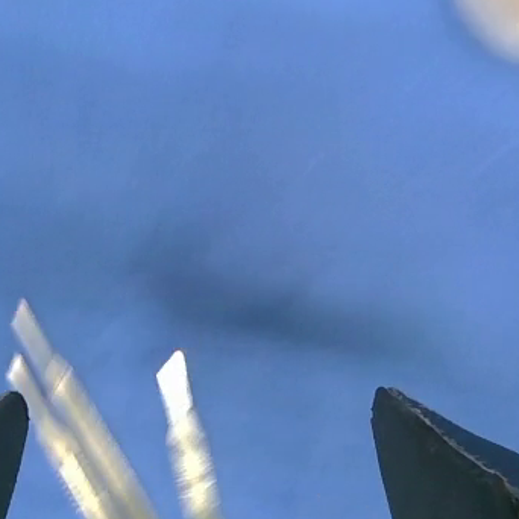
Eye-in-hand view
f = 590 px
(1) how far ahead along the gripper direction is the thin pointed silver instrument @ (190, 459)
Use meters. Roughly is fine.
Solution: Roughly 0.03 m.
